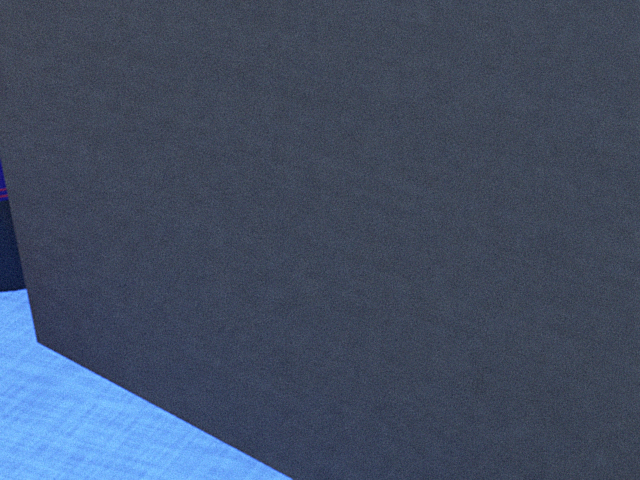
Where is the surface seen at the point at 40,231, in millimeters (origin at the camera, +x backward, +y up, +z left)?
(-364, 3, 95)

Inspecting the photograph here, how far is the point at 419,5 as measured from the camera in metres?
0.224

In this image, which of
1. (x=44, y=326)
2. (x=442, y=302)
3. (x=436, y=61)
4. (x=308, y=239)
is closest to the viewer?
(x=436, y=61)

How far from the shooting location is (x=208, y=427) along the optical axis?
34.1 centimetres

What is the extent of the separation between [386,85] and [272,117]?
3.9 cm

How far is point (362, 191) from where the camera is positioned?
0.256 m

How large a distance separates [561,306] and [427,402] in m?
0.054

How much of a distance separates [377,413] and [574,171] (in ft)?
0.321

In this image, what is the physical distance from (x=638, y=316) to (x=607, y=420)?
2.8 cm

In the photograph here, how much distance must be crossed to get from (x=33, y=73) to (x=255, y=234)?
0.096 metres

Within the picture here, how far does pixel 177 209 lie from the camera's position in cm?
30.8

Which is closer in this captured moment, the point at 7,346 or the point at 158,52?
the point at 158,52

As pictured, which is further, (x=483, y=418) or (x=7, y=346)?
(x=7, y=346)

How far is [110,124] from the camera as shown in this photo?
313mm

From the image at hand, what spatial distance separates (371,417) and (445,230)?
6.7 cm

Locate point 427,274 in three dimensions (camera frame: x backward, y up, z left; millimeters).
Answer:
(-252, -8, -25)

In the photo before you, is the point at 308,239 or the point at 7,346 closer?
the point at 308,239

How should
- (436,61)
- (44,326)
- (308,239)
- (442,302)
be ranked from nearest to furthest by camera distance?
(436,61), (442,302), (308,239), (44,326)

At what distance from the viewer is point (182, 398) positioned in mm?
345

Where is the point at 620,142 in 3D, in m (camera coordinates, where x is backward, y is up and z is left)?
(-0.205, 0.019, -0.058)

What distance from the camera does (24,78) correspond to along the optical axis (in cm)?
33.4

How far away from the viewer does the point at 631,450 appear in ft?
0.761

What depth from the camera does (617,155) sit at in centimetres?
20.7
